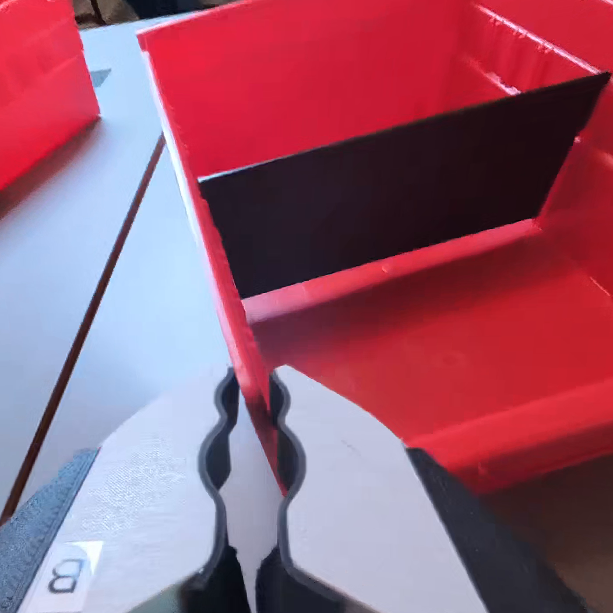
farther from camera: point column 357, row 167 than point column 4, row 138? (yes/no)
=> no
how far behind point column 504, row 56, depth-wise, is point column 166, row 168?
=> 10 centimetres
Give the depth of point column 117, row 349 relative to the camera.
=> 26 centimetres
